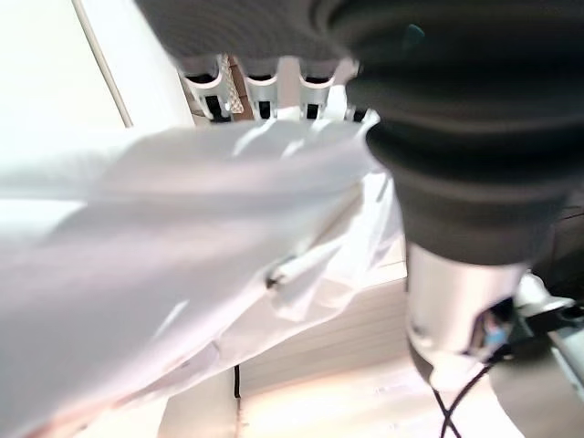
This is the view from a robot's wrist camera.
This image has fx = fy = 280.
Prompt: Find the distance between point (358, 82) and the camera. Report lengths in centimetres. A rough figure will do.
Response: 7 centimeters

Prompt: Point (313, 264) to point (337, 163), how far in centimetres? A rough figure will do.
Response: 5 centimeters

Prompt: How far from point (358, 82) is point (52, 281) in centimetres? A rough figure will do.
Response: 13 centimeters

Prompt: Guess how far point (39, 404) is from the lens. Report lengths in centimetres. A rough figure will do.
Response: 10 centimeters

Prompt: Please report the distance between the lens and point (337, 163). Report lengths in centimetres. A rough figure will do.
Response: 14 centimeters

Prompt: Distance from camera to point (34, 162) minus distance to point (459, 204): what is it in centimetres? A rough figure will do.
Response: 3 centimeters

Prompt: What depth does the camera see point (313, 264) at in centimetres? A rough figure will do.
Response: 13 centimeters

